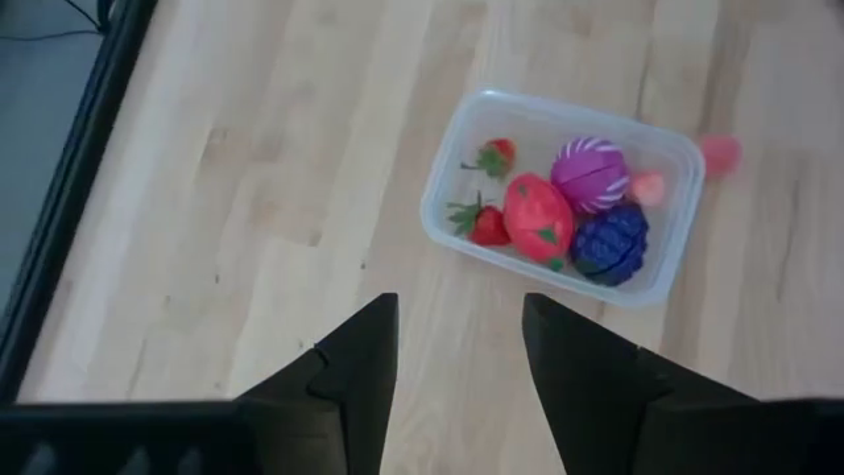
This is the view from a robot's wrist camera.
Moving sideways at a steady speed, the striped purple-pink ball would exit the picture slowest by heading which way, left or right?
left

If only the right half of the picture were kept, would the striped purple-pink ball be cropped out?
no

